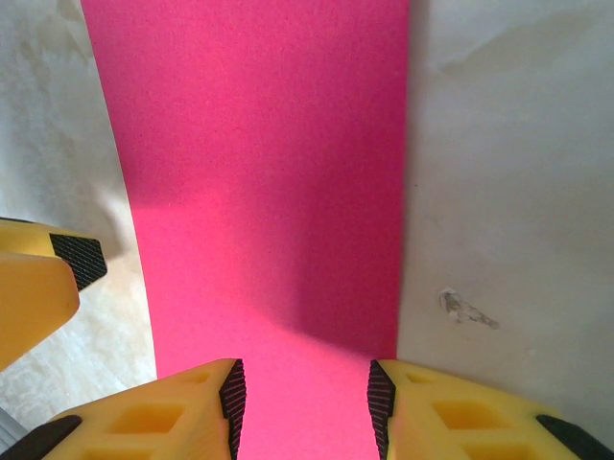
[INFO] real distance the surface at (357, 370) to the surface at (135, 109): 10 cm
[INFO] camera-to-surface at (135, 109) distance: 11 cm
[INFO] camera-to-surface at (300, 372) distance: 11 cm
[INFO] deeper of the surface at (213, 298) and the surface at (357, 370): The surface at (213, 298)
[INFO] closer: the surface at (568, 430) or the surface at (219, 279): The surface at (568, 430)
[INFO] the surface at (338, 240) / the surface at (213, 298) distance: 5 cm
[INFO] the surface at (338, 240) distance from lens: 9 cm
